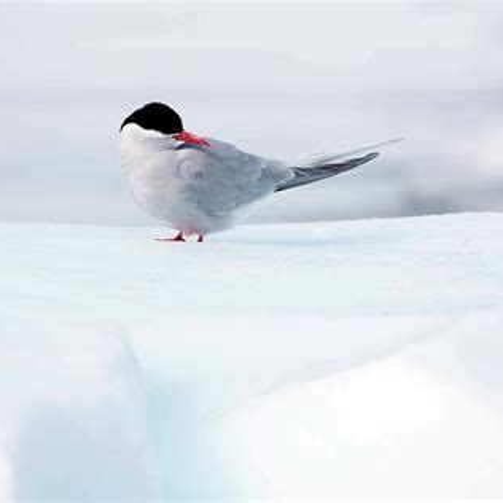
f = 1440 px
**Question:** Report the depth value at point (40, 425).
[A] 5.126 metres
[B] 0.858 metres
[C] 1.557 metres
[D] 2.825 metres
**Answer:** B

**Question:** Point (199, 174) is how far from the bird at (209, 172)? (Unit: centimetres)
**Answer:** 1.1 centimetres.

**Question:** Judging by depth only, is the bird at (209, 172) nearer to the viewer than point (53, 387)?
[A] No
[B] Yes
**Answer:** A

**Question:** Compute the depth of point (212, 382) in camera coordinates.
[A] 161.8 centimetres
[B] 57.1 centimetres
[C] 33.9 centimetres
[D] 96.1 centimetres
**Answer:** D

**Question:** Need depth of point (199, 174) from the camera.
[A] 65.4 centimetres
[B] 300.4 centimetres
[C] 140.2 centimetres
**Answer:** C

